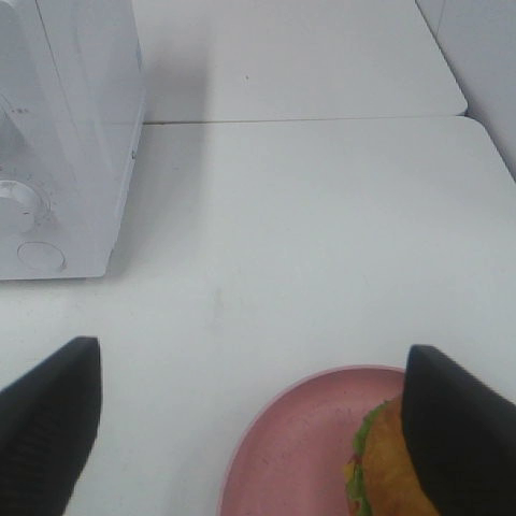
The off-center distance of the pink plate near <284, 445> from the gripper centerline is 16 mm to the right.
Measured along the approach axis, the fingertips are short of the burger near <383, 469> by 120 mm.
The remaining forward travel before the fingers are even with the pink plate near <284, 445> is 187 mm.
In my own camera frame, to point at the burger near <383, 469> I have to go down.
Taken left-right from the claw, the burger near <383, 469> is located 61 mm to the right.
In the camera picture, the jaws need to travel toward the pink plate near <284, 445> by going down.
